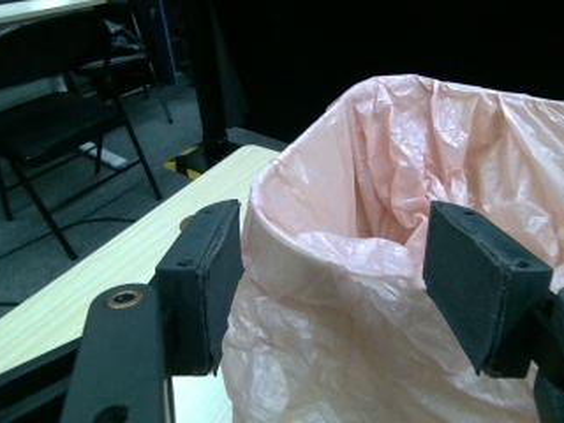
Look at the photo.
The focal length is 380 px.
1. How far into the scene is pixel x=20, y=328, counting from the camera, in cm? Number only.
46.1
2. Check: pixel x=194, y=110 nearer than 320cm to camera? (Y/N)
Y
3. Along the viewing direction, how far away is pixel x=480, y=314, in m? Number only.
0.075
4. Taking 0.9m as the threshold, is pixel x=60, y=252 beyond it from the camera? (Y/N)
Y
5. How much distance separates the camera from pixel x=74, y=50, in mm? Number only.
1246
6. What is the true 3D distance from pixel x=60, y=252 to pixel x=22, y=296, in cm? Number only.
20.8
